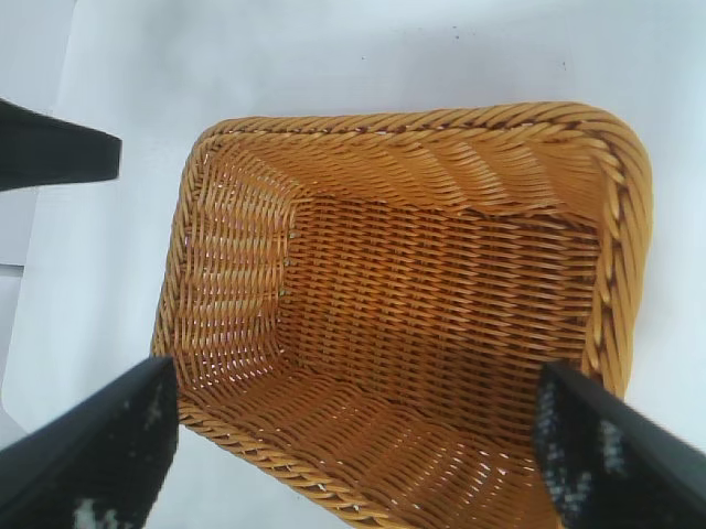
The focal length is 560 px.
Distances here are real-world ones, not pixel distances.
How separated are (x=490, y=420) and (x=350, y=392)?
9.0 centimetres

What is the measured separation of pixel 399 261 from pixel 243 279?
0.109 meters

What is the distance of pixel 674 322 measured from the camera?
26.8 cm

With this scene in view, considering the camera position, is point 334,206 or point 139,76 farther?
point 139,76

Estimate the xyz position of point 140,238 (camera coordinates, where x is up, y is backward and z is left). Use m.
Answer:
(0.013, -0.556, 0.211)

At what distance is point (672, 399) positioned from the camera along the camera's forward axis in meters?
0.266

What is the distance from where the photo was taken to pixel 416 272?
0.351m

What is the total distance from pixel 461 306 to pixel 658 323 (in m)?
0.100

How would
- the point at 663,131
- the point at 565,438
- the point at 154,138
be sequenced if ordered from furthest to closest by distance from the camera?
1. the point at 154,138
2. the point at 663,131
3. the point at 565,438

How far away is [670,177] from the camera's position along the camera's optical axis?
0.275m

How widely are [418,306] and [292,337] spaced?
4.16 inches

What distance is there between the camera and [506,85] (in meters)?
0.332

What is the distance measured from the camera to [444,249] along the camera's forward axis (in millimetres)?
339

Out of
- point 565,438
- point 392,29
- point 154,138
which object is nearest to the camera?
point 565,438

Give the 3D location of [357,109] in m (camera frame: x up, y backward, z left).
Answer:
(0.101, -0.399, -0.001)

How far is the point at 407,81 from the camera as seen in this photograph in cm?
37.5

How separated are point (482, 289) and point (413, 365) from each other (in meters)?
0.064

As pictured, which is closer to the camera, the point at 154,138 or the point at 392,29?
the point at 392,29

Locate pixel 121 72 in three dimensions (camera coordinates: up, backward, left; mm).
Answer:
(196, -620, 255)

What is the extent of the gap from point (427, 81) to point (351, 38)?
8.1cm

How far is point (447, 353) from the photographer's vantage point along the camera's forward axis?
33.1cm

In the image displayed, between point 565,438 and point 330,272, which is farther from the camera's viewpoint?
point 330,272

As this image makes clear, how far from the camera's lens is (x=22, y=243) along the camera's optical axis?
0.715 m
